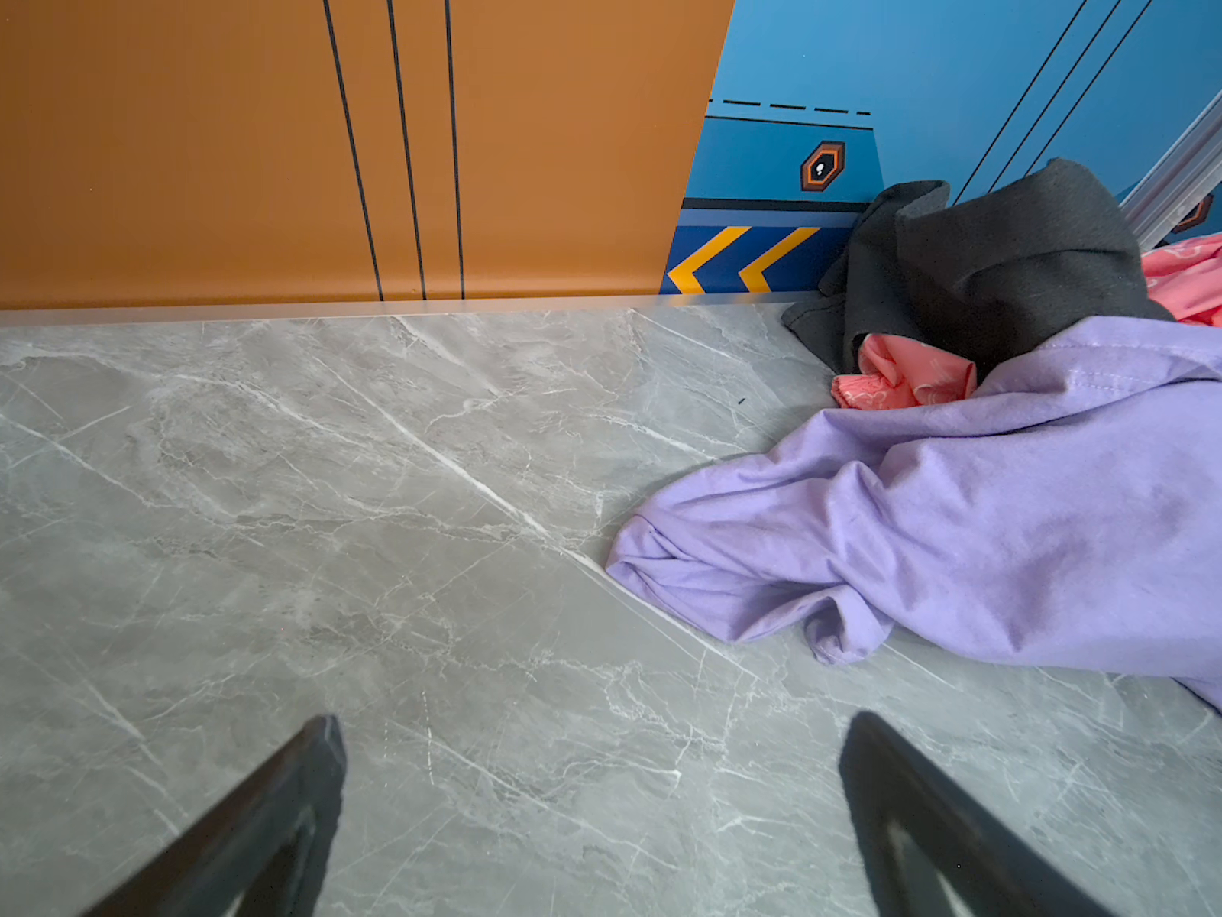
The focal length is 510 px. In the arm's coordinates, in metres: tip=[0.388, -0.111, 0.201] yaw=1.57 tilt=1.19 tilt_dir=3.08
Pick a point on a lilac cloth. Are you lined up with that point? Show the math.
Lilac cloth: at (1101, 517)
Going straight down, the gripper lands at: (531, 858)
Error right in the image ≈ 0.296 m
Error up in the image ≈ 0.133 m
Image right, in the arm's axes = (cos(yaw), sin(yaw)) = (cos(1.57), sin(1.57)) = (0.001, 1.000)
Image up, in the arm's axes = (-sin(yaw), cos(yaw)) = (-1.000, 0.001)
Move = error right × image right + error up × image up = 0.296 × (0.001, 1.000) + 0.133 × (-1.000, 0.001) = (-0.133, 0.296) m
Goal = tip + move = (0.388, -0.111) + (-0.133, 0.296) = (0.255, 0.185) m
Length of the move = √((-0.133)² + 0.296²) = 0.325 m
Lined up (within 0.02 m)? 0.325 ≥ 0.02, so no
